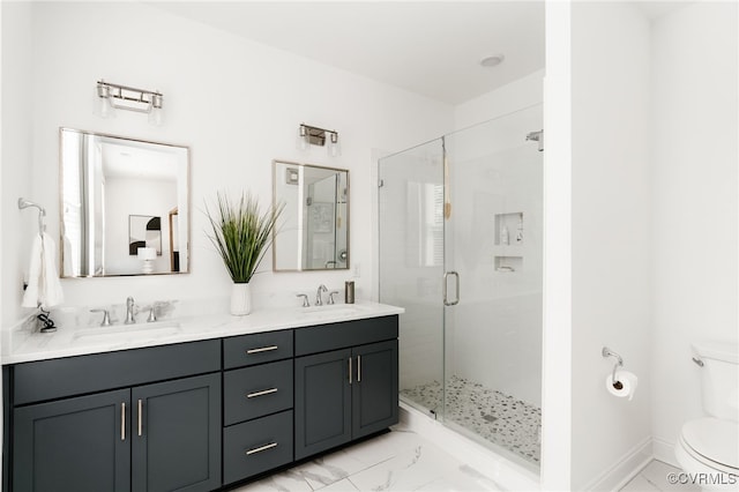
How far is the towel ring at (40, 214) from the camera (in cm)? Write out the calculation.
Endpoints: (18, 197), (45, 231)
Actual span ≈ 19.7 cm
Span in the image = √((45 - 18)² + (231 - 197)²) = 43 px
Focal length ≈ 370 px
Distance from the camera = focal length · actual span / span in the image = 370 · 19.7 / 43 = 169.5 cm
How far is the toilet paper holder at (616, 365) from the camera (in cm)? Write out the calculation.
Endpoints: (603, 346), (617, 383)
Actual span ≈ 19.2 cm
Span in the image = √((617 - 603)² + (383 - 346)²) = 40 px
Distance from the camera = focal length · actual span / span in the image = 370 · 19.2 / 40 = 177.6 cm
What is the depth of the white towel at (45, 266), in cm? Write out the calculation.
Endpoints: (46, 233), (33, 308)
Actual span ≈ 35.0 cm
Span in the image = √((46 - 33)² + (308 - 233)²) = 76 px
Distance from the camera = focal length · actual span / span in the image = 370 · 35.0 / 76 = 170.4 cm
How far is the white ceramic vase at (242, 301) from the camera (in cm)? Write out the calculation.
Endpoints: (241, 283), (240, 316)
Actual span ≈ 20.4 cm
Span in the image = √((241 - 240)² + (316 - 283)²) = 33 px
Distance from the camera = focal length · actual span / span in the image = 370 · 20.4 / 33 = 228.7 cm
